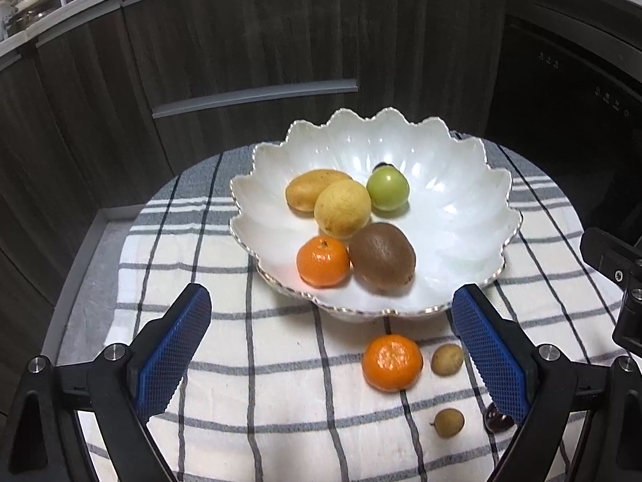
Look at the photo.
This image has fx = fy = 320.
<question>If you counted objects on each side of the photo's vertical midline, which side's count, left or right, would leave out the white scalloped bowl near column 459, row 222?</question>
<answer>left</answer>
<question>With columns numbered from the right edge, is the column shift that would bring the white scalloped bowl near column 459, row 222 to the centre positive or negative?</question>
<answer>positive</answer>
